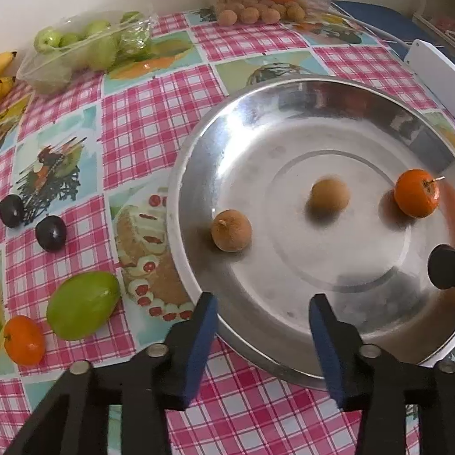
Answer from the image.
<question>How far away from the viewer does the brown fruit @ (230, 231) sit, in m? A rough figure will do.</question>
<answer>Its depth is about 0.16 m.</answer>
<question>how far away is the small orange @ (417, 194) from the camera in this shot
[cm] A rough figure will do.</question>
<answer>The small orange @ (417, 194) sits about 17 cm away.</answer>
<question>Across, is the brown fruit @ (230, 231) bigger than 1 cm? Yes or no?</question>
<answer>Yes.</answer>
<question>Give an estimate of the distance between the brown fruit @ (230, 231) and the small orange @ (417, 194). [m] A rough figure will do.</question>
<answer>It comes to 0.13 m.</answer>
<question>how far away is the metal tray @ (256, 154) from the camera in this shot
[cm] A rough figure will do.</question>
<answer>The camera is 20 cm from the metal tray @ (256, 154).</answer>
